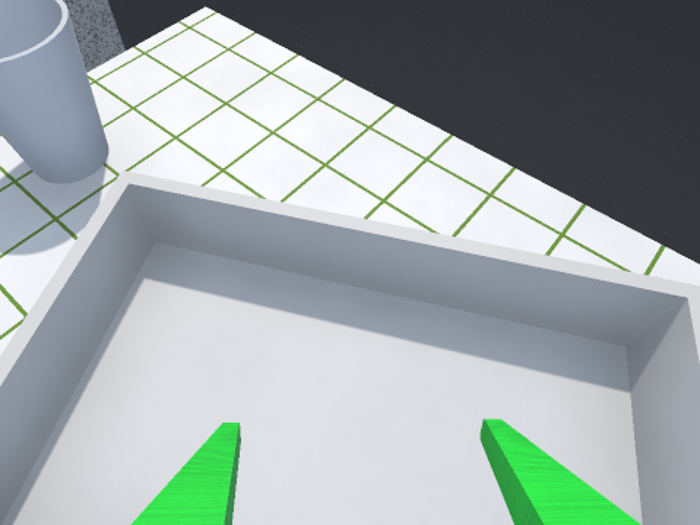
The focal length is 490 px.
Prompt: Of the spot at (333, 149) and the spot at (319, 418), which has the smaller depth?
Response: the spot at (319, 418)

Prompt: The bin at (332, 375): more than 0.4 m from the lens or not?
Response: nope

Prompt: I need to know which of the spot at (656, 228) and the cup at (27, 84) is farther from the camera.
Response: the spot at (656, 228)

Prompt: Which of the spot at (2, 325) and the spot at (575, 173) is at the greater distance from the camera?
Response: the spot at (575, 173)

Prompt: i need the depth for the spot at (244, 223)
Measure in metres. No need to be exact.
Response: approx. 0.24 m

Prompt: What's the range from the camera to the spot at (395, 171)? Measure in metres. No need to be exact.
Response: approx. 0.32 m

Prompt: Checking: how far is the cup at (27, 84) from the bin at (332, 375)? Measure in metres. No need to be exact.
Response: approx. 0.21 m

